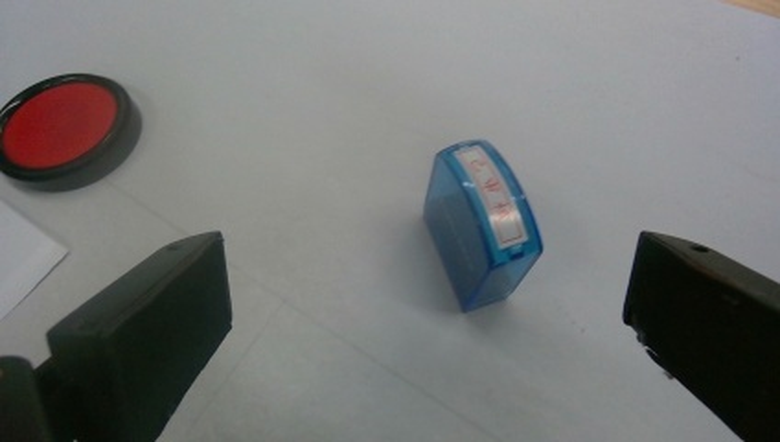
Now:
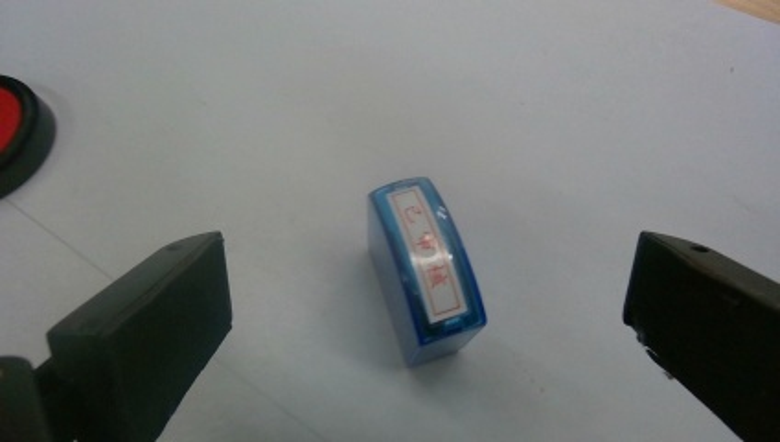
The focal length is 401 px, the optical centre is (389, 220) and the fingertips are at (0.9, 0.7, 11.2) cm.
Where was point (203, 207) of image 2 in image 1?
[271, 184]
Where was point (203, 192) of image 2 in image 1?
[270, 171]
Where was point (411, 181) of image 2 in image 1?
[471, 141]
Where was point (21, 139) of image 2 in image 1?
[118, 127]
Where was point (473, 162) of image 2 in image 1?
[509, 141]
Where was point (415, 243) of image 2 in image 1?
[482, 187]
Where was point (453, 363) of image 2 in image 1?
[503, 308]
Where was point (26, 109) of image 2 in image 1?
[121, 104]
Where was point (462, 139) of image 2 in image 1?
[498, 121]
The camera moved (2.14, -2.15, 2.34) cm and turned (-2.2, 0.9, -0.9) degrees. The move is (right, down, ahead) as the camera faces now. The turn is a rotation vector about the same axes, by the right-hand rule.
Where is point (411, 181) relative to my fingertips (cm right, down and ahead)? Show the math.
In image 1: (471, 141)
Lens distortion: small
Without the rotation = (471, 141) rotated by (2.2, -0.9, 0.9) degrees = (466, 126)
Shift in x = 466 - 411 = 55 px
Pixels from centre = 466 - 389 = 77 px
Depth = (focal length * move right - pixels from centre * move ahead) / shift = (401 * 2.14 - 77 * 2.34) / 55 = (858.14 - 180.18) / 55 = 677.96 / 55 = 12.3 cm
Right of the camera = (x - centre x) * depth / focal length = (411 - 389) * 12.3 / 401 = 0.7 cm
Down from the camera = (y - centre y) * depth / focal length = (181 - 220) * 12.3 / 401 = -1.2 cm
From the fingertips = (right, down, depth) - fingertips = (0.7, -1.2, 12.3) - (0.9, 0.7, 11.2) = (-0.2, -1.9, 1.1) cm
Between the fingers? no
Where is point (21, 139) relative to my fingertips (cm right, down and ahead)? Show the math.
In image 1: (118, 127)
Lens distortion: small
Without the rotation = (118, 127) rotated by (2.2, -0.9, 0.9) degrees = (108, 105)
Shift in x = 108 - 21 = 87 px
Pixels from centre = 108 - 389 = -281 px
Depth = (focal length * move right - pixels from centre * move ahead) / shift = (401 * 2.14 - (-281) * 2.34) / 87 = (858.14 - (-657.54)) / 87 = 1515.68 / 87 = 17.4 cm
Right of the camera: about -16.1 cm
Down from the camera: about -3.6 cm
From the fingertips = (right, down, depth) - fingertips = (-16.1, -3.6, 17.4) - (0.9, 0.7, 11.2) = (-17.0, -4.3, 6.2) cm
Between the fingers? no
